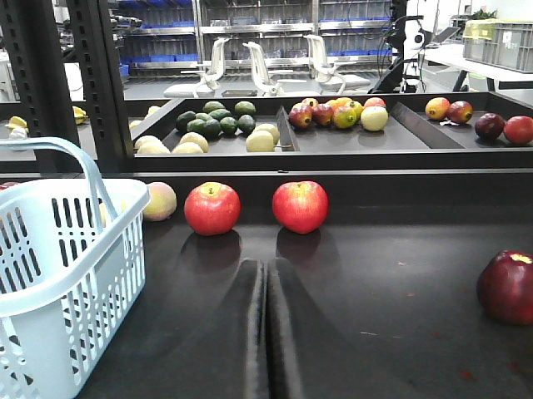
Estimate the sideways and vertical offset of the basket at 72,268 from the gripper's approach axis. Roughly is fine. 17 centimetres left, then 13 centimetres down
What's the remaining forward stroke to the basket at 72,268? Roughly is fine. 22 centimetres
